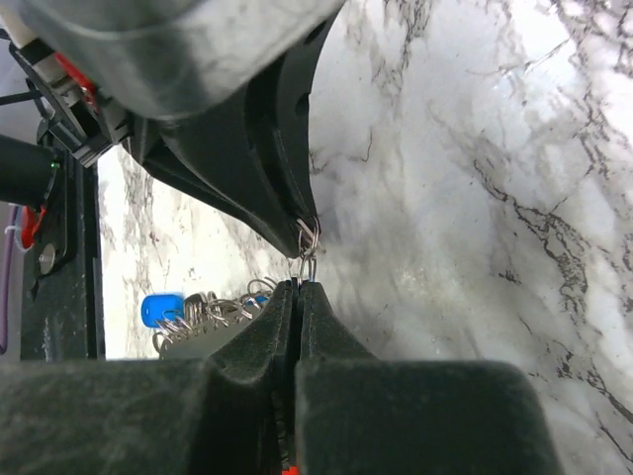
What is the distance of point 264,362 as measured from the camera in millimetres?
73

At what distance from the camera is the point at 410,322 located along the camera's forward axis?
161 millimetres

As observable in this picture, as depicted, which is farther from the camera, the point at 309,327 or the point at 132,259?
the point at 132,259

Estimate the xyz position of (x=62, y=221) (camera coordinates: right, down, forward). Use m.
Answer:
(-0.246, -0.018, 0.367)

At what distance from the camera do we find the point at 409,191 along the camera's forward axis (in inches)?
6.74

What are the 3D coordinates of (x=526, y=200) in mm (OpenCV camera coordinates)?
(77, -15, 143)

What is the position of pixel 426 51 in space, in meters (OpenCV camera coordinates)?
(0.050, -0.087, 0.178)

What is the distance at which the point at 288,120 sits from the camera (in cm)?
12.2

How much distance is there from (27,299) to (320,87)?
0.384m

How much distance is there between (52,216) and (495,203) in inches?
16.10

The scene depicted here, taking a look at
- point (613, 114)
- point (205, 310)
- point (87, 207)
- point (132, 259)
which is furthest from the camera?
point (87, 207)

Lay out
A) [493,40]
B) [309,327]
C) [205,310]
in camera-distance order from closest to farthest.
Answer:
[309,327]
[493,40]
[205,310]

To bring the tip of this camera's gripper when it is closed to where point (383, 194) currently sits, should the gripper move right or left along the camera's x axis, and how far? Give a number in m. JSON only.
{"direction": "right", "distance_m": 0.035}

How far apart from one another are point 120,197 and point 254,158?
9.92 inches

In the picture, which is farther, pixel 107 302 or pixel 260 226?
pixel 107 302

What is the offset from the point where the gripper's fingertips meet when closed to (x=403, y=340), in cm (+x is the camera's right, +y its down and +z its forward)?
(4.1, 2.2, 1.2)

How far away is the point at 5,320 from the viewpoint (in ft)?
1.367

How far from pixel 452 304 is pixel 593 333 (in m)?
0.046

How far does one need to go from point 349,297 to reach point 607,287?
0.098 m

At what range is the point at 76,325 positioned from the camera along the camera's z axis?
13.16 inches

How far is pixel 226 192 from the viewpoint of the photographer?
12.0cm

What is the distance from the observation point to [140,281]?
0.285 m

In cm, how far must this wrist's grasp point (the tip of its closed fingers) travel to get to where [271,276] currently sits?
6.4

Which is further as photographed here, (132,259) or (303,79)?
(132,259)

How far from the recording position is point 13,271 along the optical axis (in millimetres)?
436

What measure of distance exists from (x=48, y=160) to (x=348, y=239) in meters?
0.353

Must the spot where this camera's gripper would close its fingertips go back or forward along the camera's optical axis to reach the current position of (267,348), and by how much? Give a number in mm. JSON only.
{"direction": "back", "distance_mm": 66}
